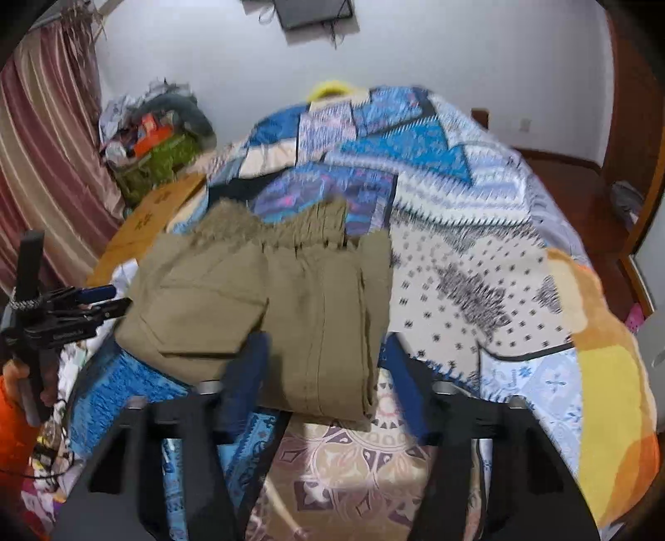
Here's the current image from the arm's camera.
pixel (151, 110) distance to camera: 112 centimetres
depth at pixel (249, 313): 16 centimetres
distance from camera to pixel (475, 94): 105 centimetres
pixel (356, 185) z distance from camera: 35 centimetres
pixel (394, 233) vs pixel (252, 453) farther: pixel (394, 233)
pixel (367, 254) depth estimate: 22 centimetres
